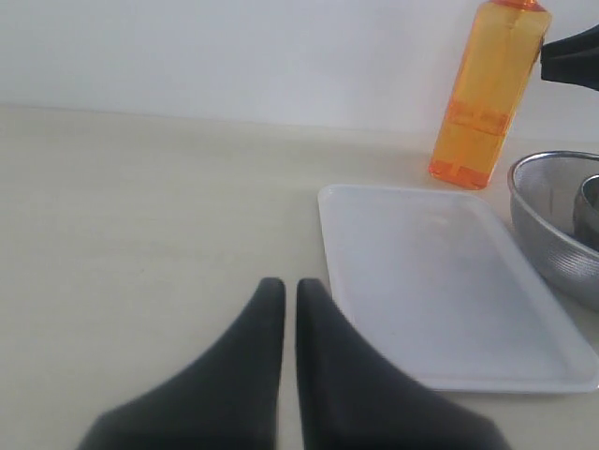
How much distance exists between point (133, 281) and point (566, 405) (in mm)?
322

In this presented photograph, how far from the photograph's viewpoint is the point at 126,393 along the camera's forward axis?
0.939 ft

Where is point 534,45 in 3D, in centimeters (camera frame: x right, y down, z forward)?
(21.9, -14.7, 43.1)

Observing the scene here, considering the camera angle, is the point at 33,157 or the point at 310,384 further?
the point at 33,157

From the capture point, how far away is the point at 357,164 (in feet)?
1.91

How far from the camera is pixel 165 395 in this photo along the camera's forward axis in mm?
63

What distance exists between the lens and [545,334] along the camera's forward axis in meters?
0.36

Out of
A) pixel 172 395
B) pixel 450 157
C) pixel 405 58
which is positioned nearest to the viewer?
pixel 172 395

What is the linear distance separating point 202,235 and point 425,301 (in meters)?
0.20

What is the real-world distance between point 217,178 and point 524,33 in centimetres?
33.7

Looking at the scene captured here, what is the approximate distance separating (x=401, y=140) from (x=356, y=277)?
321 millimetres

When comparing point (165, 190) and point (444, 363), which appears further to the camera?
point (165, 190)

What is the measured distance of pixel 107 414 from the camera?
27.0 cm

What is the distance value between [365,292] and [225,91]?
0.37 m

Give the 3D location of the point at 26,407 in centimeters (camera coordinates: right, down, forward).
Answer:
(-15.9, 11.9, 27.3)

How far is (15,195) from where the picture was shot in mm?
453

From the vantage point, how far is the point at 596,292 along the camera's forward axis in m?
0.35

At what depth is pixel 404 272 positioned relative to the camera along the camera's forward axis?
407 mm

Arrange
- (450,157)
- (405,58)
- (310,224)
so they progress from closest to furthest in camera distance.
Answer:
1. (310,224)
2. (450,157)
3. (405,58)

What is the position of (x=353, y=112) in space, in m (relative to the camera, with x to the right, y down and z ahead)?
(0.081, -0.133, 0.670)

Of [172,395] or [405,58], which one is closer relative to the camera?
[172,395]

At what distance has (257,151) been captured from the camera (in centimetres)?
58.6

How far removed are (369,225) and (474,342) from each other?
15.6 centimetres
